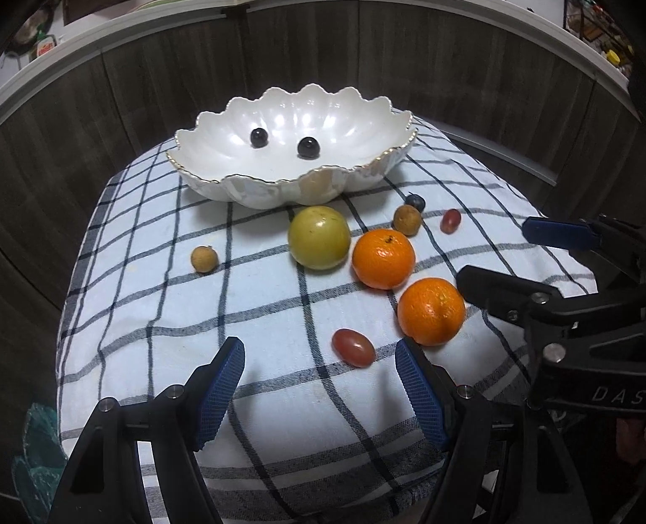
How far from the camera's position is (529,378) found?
5.15 inches

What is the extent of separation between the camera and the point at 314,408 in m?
0.134

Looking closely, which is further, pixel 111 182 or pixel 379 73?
pixel 379 73

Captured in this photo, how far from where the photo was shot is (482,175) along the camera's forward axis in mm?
282

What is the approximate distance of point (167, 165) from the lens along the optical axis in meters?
0.333

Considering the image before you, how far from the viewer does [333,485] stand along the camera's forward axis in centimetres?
10.4

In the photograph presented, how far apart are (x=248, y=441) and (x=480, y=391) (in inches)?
5.92

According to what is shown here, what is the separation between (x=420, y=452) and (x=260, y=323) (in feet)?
0.449

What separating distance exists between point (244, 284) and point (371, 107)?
0.295 m

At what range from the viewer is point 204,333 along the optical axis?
167 mm

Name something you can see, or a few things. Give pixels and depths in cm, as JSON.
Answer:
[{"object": "red grape tomato", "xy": [353, 347], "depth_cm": 14.7}, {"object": "bowl", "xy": [239, 186], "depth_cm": 17.8}, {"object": "checked cloth", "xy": [163, 324], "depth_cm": 16.9}]

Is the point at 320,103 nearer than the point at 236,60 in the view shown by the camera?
Yes

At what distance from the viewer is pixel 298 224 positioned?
182mm

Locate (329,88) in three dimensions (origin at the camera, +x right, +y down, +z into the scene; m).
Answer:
(0.021, -0.486, 0.603)

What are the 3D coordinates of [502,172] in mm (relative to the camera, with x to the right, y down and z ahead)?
(476, -245, 535)

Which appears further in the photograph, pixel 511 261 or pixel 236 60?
pixel 236 60

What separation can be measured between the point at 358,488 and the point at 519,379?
134 mm

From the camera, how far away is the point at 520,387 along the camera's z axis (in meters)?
0.128
